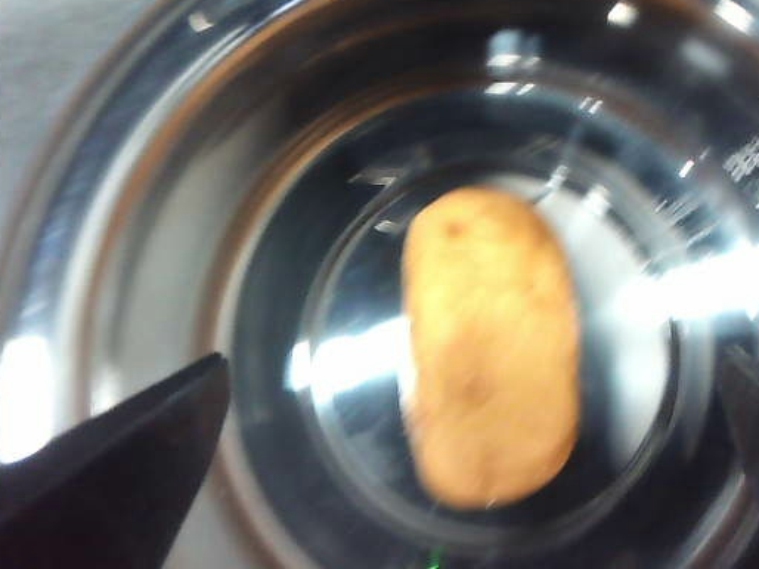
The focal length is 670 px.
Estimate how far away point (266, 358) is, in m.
0.22
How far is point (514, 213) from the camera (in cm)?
19.8
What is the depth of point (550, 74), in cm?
22.1
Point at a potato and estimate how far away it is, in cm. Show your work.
Pixel: (493, 402)
Edge pixels: (489, 189), (493, 504)
Size in the image = √((493 − 489)² + (504 − 189)²) = 315 px
Real size ≈ 8.9 cm
Depth = focal length × real size / size in the image = 670 × 8.9 / 315 = 18.9 cm
